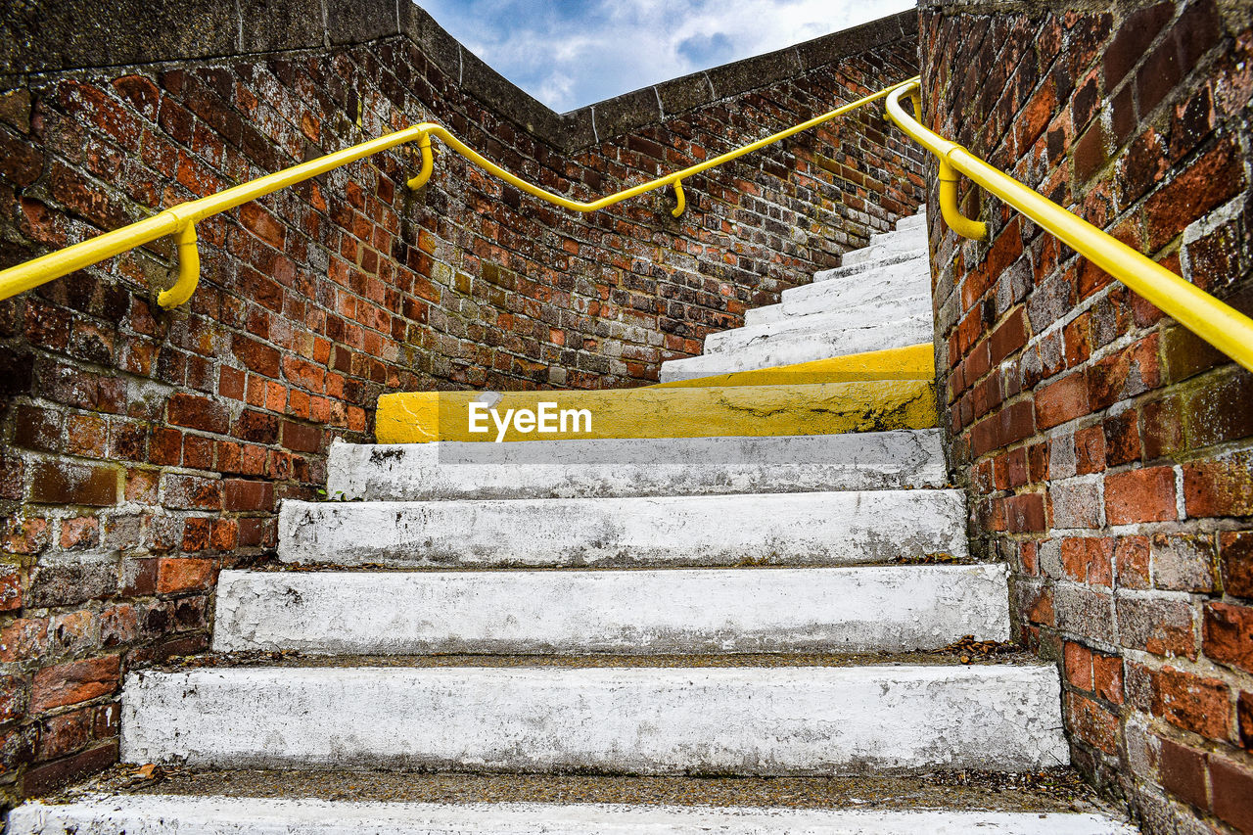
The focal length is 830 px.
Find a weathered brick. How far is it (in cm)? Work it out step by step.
Pixel: (74, 682)
Edges: (30, 696), (119, 669)
Size in the image = sqrt((119 - 30)^2 + (696 - 669)^2) = 93 px
Actual size: about 14.9 cm
Depth = focal length * actual size / size in the image = 830 * 14.9 / 93 = 133.0 cm
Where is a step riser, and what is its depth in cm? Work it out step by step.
Pixel: (595, 719)
Edges: (121, 719), (1054, 719)
Size in the image = 1054 - 121 = 933 px
Actual size: about 147.1 cm
Depth = focal length * actual size / size in the image = 830 * 147.1 / 933 = 130.9 cm
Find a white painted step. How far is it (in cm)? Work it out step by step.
Pixel: (518, 821)
Edges: (9, 821), (1132, 830)
Size in the image = sqrt((1132 - 9)^2 + (830 - 821)^2) = 1123 px
Actual size: about 156.5 cm
Depth = focal length * actual size / size in the image = 830 * 156.5 / 1123 = 115.7 cm
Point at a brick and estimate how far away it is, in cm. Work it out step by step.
Pixel: (1194, 193)
Edges: (1149, 233), (1239, 152)
Size in the image = sqrt((1239 - 1149)^2 + (233 - 152)^2) = 121 px
Actual size: about 13.9 cm
Depth = focal length * actual size / size in the image = 830 * 13.9 / 121 = 95.3 cm
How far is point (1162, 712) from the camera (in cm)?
101.7
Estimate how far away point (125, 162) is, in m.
1.462
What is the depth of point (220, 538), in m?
1.642
